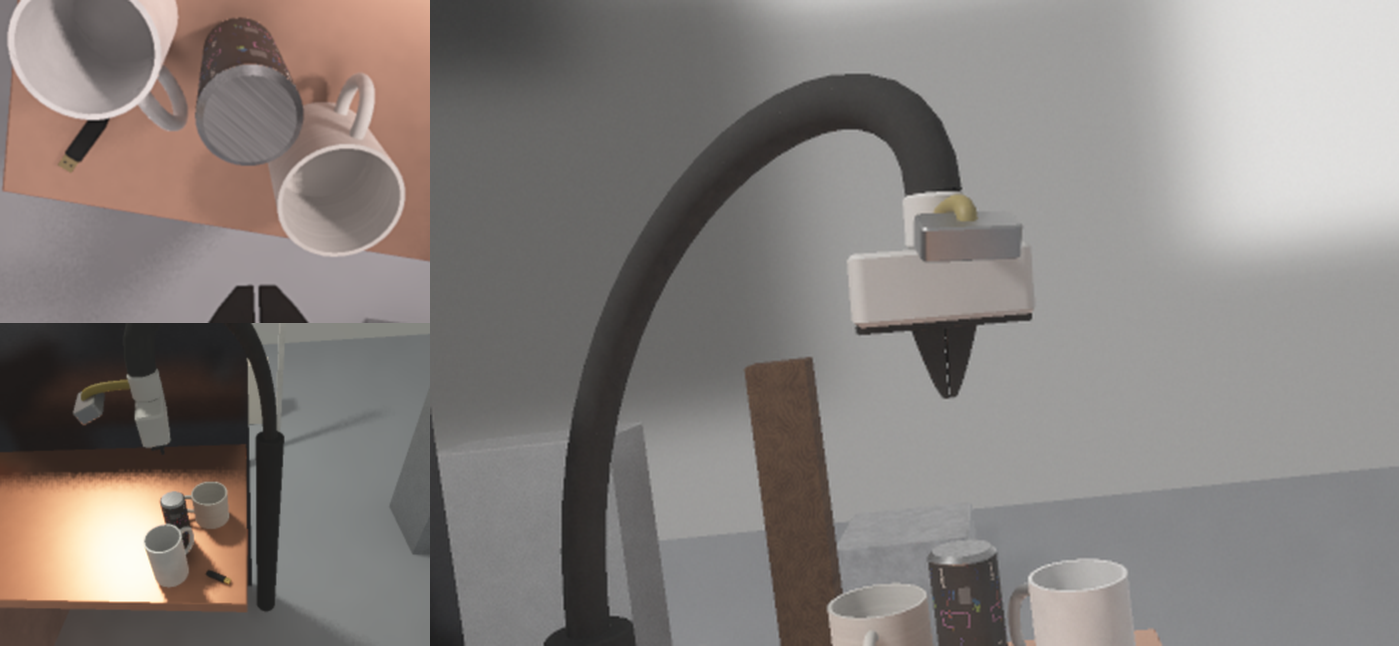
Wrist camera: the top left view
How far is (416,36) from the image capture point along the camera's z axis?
0.347 metres

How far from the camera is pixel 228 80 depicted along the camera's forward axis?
8.88 inches

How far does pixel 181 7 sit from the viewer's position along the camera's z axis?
34.0 cm

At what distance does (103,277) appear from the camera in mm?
1636

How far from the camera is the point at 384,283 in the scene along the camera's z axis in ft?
5.414

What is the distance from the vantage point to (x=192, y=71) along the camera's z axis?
361 millimetres
